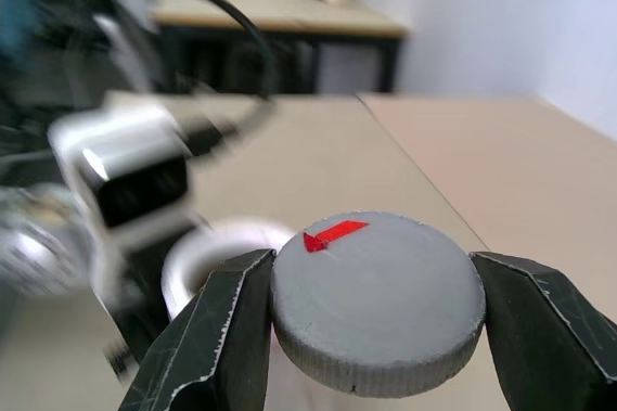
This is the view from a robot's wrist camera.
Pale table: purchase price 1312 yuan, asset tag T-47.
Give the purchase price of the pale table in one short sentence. The pale table's purchase price is 1312 yuan.
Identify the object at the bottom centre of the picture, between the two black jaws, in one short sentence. It is a round grey lid or cap with a ridged edge.
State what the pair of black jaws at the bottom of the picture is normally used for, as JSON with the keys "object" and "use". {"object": "black gripper jaws", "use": "grasping and holding objects"}
narrower than 2.7 centimeters, the grey lid at pixel (374, 292)? nope
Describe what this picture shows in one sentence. A black two-fingered gripper holds a round grey object with a bit of red tape on top, above a pale tabletop with blurry white and black equipment to the left.
Camera distance of the grey lid at pixel (374, 292)? Roughly is fine. 9 centimeters
